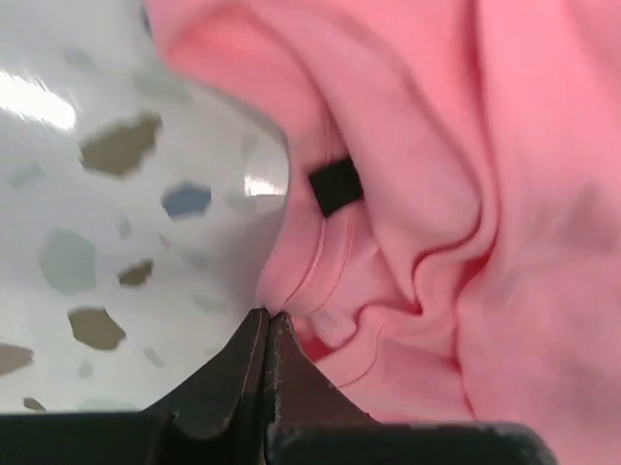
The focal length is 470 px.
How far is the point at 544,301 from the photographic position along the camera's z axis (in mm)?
198

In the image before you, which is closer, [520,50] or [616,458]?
[520,50]

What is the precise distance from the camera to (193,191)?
14.9 centimetres

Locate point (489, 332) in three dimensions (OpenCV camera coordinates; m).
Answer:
(0.075, 0.042, 0.195)

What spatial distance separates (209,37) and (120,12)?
24mm

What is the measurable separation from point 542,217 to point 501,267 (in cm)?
2.3

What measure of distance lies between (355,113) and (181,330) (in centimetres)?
9.8

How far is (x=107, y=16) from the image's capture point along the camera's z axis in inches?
4.82

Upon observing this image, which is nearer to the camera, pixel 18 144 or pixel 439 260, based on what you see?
pixel 18 144

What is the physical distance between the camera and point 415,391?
194 millimetres

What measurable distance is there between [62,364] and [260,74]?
0.401 ft

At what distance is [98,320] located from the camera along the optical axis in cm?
15.9

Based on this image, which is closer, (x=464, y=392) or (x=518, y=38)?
(x=518, y=38)

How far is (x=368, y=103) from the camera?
144mm

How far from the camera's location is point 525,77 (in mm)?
150

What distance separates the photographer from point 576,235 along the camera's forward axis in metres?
0.180

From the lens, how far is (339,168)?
0.505 feet

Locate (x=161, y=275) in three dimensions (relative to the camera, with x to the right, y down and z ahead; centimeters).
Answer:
(-5.1, 1.5, 15.8)

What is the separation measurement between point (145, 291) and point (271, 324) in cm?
5.5

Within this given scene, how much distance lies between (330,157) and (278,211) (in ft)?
0.083

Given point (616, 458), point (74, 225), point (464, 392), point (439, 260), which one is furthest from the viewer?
point (616, 458)

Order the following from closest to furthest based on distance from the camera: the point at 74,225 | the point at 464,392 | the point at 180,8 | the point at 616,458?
the point at 180,8
the point at 74,225
the point at 464,392
the point at 616,458

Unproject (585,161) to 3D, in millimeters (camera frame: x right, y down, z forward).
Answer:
(95, -25, 164)
